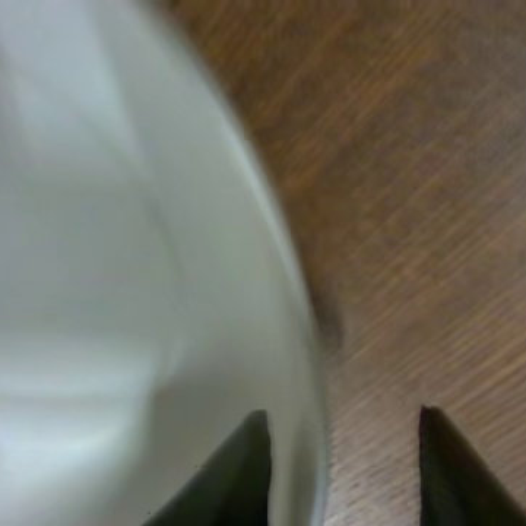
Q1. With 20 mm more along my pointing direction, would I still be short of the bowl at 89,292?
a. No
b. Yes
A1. b

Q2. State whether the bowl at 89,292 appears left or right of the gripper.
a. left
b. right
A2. a

